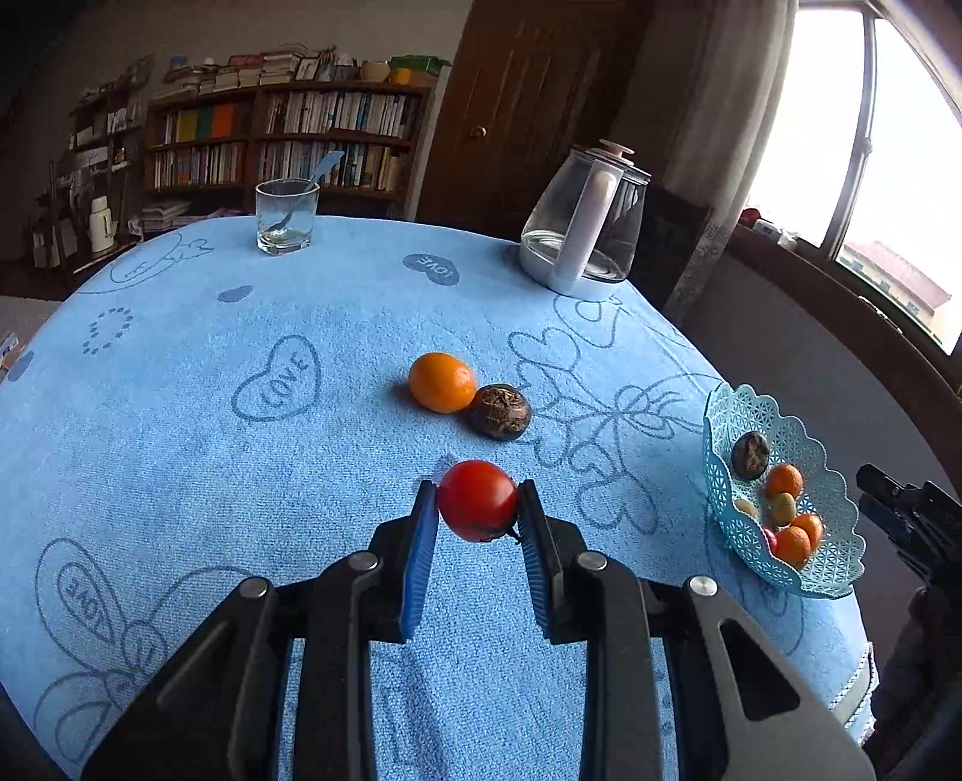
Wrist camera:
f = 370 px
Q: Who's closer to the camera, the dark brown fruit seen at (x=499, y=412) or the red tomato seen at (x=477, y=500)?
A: The red tomato
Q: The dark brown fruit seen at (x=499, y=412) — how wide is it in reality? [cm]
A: 3.8 centimetres
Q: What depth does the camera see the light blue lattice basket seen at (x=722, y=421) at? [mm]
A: 272 millimetres
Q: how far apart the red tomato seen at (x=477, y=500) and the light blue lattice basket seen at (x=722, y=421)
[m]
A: 0.270 metres
